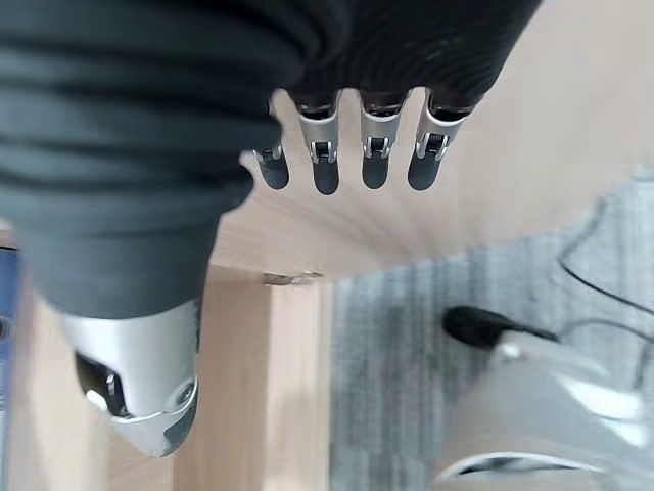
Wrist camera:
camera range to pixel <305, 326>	63 centimeters
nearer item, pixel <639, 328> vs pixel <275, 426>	pixel <639, 328>
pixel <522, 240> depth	55 centimeters
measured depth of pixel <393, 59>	7 centimeters
